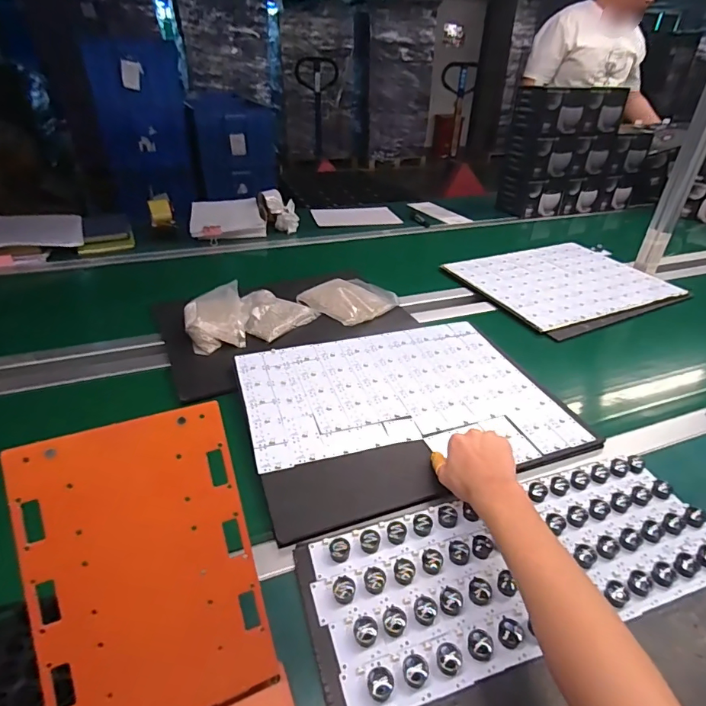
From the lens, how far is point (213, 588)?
14.38 inches

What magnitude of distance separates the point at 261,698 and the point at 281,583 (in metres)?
0.114

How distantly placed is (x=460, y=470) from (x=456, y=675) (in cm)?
19.3

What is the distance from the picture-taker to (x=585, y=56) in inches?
67.18

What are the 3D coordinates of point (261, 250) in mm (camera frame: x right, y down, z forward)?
(-276, -308, 1335)

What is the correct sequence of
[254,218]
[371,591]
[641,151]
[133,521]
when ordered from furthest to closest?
[641,151] → [254,218] → [371,591] → [133,521]

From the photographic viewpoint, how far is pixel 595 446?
64.4cm

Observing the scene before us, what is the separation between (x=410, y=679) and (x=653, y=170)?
6.072ft

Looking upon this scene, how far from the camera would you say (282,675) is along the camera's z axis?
37.6 centimetres

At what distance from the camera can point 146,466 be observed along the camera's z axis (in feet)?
1.185

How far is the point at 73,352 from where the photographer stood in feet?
2.768

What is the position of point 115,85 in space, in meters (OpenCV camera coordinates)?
(-1.073, -1.211, 2.009)

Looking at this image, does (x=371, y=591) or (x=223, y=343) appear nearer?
(x=371, y=591)

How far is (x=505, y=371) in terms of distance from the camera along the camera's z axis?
2.544 ft

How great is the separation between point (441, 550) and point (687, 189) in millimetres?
1066

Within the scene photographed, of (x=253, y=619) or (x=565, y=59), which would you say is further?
(x=565, y=59)

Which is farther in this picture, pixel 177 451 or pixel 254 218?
pixel 254 218

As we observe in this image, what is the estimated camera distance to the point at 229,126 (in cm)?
220.5

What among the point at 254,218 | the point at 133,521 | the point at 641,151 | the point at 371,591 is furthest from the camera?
the point at 641,151

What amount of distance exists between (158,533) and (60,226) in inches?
46.94

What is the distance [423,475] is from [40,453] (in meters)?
0.426

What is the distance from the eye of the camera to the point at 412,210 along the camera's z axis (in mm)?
1531

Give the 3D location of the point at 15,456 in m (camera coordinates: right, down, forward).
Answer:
(-0.253, 0.077, 0.333)
